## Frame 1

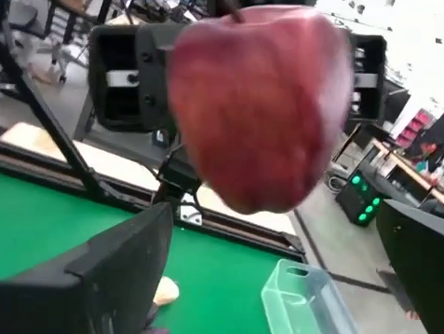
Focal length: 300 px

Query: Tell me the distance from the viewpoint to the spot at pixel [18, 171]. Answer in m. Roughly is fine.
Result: 0.6 m
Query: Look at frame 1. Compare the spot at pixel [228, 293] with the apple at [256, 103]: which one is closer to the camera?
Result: the apple at [256, 103]
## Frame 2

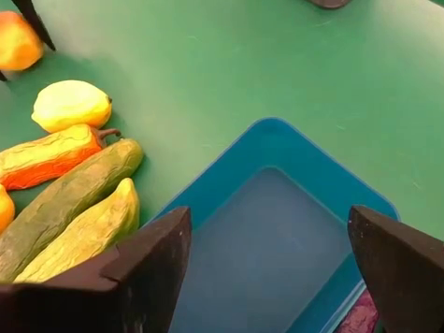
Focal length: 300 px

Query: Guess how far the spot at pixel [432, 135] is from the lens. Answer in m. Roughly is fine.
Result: 0.3 m
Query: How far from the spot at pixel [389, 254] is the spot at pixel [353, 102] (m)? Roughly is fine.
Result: 0.3 m
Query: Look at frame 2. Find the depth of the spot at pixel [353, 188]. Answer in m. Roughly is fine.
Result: 0.2 m
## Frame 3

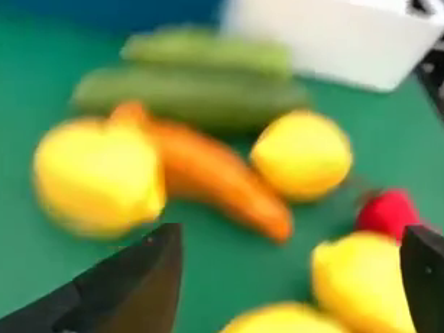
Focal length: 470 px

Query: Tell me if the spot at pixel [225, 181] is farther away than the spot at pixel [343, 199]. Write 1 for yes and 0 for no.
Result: 0
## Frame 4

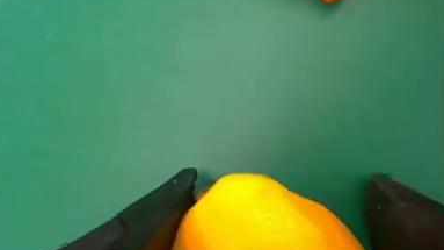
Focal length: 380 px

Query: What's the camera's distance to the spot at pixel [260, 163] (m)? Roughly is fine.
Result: 0.1 m
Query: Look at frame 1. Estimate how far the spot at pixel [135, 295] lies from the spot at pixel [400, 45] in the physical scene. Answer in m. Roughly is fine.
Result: 5.0 m
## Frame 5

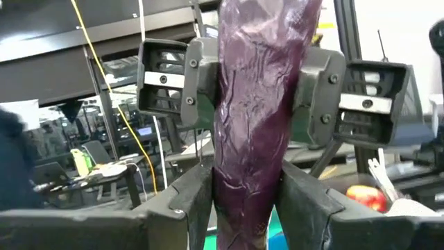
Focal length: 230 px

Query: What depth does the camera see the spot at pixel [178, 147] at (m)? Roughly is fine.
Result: 1.0 m
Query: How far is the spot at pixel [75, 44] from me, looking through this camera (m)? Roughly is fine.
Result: 2.7 m
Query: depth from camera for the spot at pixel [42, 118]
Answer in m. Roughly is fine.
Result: 3.0 m
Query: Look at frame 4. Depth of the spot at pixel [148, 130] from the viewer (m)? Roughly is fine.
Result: 0.1 m
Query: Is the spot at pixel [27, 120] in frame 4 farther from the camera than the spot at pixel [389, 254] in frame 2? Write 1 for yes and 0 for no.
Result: 1
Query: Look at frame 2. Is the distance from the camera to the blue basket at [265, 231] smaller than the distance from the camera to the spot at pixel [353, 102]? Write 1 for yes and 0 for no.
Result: 1
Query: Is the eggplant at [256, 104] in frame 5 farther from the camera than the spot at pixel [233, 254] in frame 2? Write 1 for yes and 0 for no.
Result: 0
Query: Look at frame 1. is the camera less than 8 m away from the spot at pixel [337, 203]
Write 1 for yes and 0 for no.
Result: 1
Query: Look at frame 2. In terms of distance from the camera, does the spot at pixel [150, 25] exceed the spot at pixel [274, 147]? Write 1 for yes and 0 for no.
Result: 1
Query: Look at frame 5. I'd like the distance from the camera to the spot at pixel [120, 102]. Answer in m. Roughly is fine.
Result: 3.0 m
